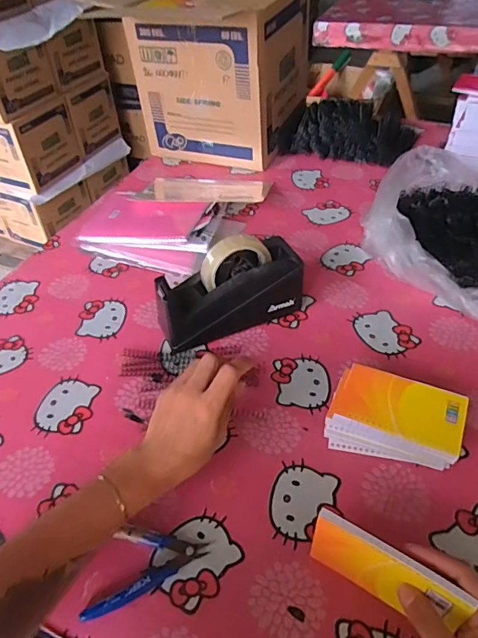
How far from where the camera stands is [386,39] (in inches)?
76.17

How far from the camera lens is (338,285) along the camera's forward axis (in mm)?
740

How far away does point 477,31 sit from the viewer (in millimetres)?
1825

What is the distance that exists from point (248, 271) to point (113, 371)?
0.747 feet

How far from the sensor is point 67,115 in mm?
2136

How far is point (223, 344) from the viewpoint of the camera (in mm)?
663

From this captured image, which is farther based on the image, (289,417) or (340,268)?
(340,268)

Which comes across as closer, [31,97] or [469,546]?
[469,546]

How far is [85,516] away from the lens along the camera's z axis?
405mm

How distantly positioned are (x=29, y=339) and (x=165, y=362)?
216mm

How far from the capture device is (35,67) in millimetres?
1905

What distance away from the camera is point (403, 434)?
19.73 inches

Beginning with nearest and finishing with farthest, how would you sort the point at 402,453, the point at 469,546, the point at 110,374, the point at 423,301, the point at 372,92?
the point at 469,546 < the point at 402,453 < the point at 110,374 < the point at 423,301 < the point at 372,92

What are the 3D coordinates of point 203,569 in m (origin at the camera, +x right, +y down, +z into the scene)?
(-0.034, 0.241, 0.451)

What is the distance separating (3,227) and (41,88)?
2.505 ft

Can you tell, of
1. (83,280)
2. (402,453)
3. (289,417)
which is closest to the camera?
(402,453)

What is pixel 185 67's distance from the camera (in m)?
0.947

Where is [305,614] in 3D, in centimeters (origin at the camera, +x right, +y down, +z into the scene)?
(6.0, 26.5, 42.1)

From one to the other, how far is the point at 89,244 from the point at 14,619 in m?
0.629

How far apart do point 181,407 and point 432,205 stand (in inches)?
21.49

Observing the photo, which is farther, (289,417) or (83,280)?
(83,280)

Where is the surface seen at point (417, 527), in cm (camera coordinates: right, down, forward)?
(17.9, 20.8, 46.8)

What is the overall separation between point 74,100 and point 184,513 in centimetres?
218.5
